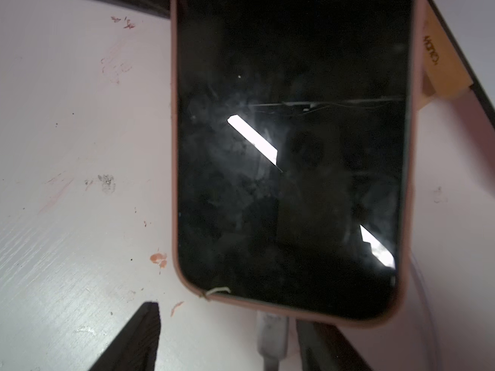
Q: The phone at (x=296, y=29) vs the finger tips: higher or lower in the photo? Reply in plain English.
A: The phone at (x=296, y=29) is higher in the photo.
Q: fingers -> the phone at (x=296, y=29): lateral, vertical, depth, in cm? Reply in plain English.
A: Go 1.9 cm to the right, 8.9 cm up and 1.8 cm forward.
